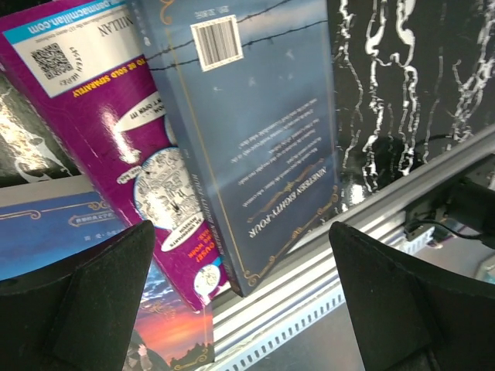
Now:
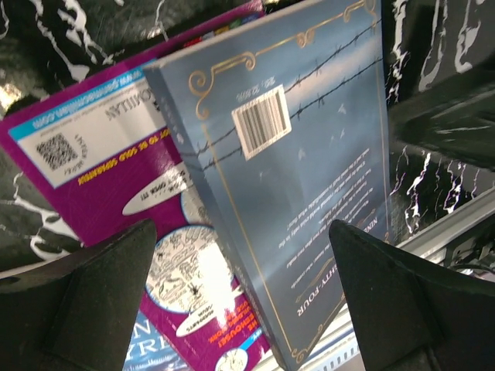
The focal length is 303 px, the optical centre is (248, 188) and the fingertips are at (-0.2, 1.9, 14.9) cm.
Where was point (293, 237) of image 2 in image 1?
[245, 157]
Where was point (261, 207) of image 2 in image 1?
[215, 120]
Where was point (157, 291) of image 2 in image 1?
[145, 208]
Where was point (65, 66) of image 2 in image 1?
out of view
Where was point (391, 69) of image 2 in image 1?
[339, 28]
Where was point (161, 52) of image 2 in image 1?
out of view
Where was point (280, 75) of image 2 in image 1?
[233, 6]
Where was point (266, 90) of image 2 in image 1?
[221, 15]
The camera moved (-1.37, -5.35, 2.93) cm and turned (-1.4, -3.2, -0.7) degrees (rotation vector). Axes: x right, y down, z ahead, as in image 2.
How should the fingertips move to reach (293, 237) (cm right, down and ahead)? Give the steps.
Same point in image 1: (245, 157)
Lens distortion: small
Corrected for the turn = (245, 157) rotated by (1.4, 3.2, 0.7) degrees = (262, 150)
Parallax in y = 150 - 237 = -87 px
Pixels from centre = 150 - 188 = -38 px
Depth = (focal length * move down - pixels from centre * move ahead) / parallax = (303 * (-5.35) - (-38) * 2.93) / (-87) = (-1621.05 - (-111.34)) / (-87) = -1509.71 / (-87) = 17.4 cm
Right of the camera = (x - centre x) * depth / focal length = (293 - 248) * 17.4 / 303 = 2.6 cm
Down from the camera = (y - centre y) * depth / focal length = (237 - 188) * 17.4 / 303 = 2.8 cm
From the fingertips = (right, down, depth) - fingertips = (2.6, 2.8, 17.4) - (-0.2, 1.9, 14.9) = (2.8, 0.9, 2.5) cm
Between the fingers? no
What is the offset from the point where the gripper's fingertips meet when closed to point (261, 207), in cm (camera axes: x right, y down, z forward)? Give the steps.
Same point in image 1: (215, 120)
Lens distortion: small
Corrected for the turn = (215, 120) rotated by (1.4, 3.2, 0.7) degrees = (233, 112)
Parallax in y = 112 - 207 = -95 px
Pixels from centre = 112 - 188 = -76 px
Depth = (focal length * move down - pixels from centre * move ahead) / parallax = (303 * (-5.35) - (-76) * 2.93) / (-95) = (-1621.05 - (-222.68)) / (-95) = -1398.37 / (-95) = 14.7 cm
Right of the camera = (x - centre x) * depth / focal length = (261 - 248) * 14.7 / 303 = 0.6 cm
Down from the camera = (y - centre y) * depth / focal length = (207 - 188) * 14.7 / 303 = 0.9 cm
From the fingertips = (right, down, depth) - fingertips = (0.6, 0.9, 14.7) - (-0.2, 1.9, 14.9) = (0.8, -1.0, -0.2) cm
Between the fingers? maybe
